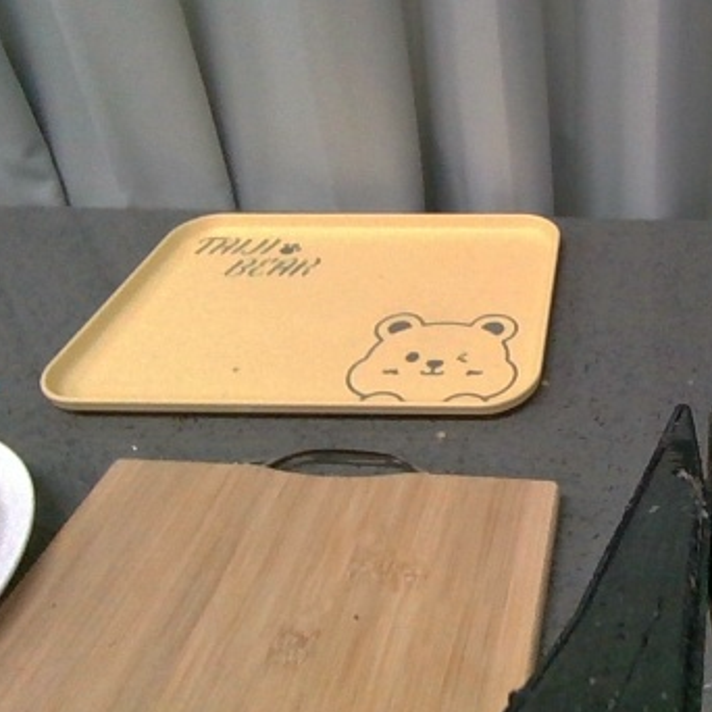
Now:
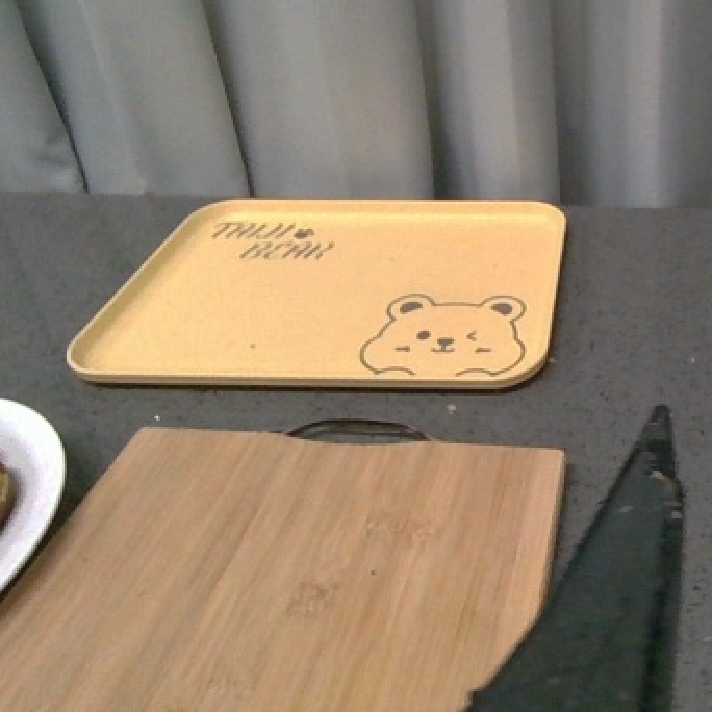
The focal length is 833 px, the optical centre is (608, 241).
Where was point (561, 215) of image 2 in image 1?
[554, 228]
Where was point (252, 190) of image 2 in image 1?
[238, 203]
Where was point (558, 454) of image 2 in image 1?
[551, 486]
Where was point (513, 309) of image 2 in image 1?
[505, 328]
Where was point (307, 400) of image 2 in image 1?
[291, 428]
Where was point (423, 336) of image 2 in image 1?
[412, 358]
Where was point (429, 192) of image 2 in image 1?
[420, 205]
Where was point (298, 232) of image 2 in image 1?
[284, 247]
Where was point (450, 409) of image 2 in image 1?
[440, 436]
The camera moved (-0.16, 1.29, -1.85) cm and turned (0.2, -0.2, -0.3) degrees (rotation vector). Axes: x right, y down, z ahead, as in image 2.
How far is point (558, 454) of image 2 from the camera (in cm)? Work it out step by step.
In image 1: (551, 486)
Lens distortion: small
Corrected for the turn = (551, 486) rotated by (-0.2, 0.2, 0.3) degrees = (553, 489)
Parallax in y = 489 - 454 = 35 px
Pixels from centre = 489 - 241 = 248 px
Depth = (focal length * move down - pixels from centre * move ahead) / parallax = (833 * 1.29 - 248 * (-1.85)) / 35 = (1074.57 - (-458.8)) / 35 = 1533.37 / 35 = 43.8 cm
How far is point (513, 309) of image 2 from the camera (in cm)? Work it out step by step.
In image 1: (505, 328)
Lens distortion: small
Corrected for the turn = (505, 328) rotated by (-0.2, 0.2, 0.3) degrees = (507, 330)
Parallax in y = 330 - 309 = 21 px
Pixels from centre = 330 - 241 = 89 px
Depth = (focal length * move down - pixels from centre * move ahead) / parallax = (833 * 1.29 - 89 * (-1.85)) / 21 = (1074.57 - (-164.65)) / 21 = 1239.22 / 21 = 59.0 cm
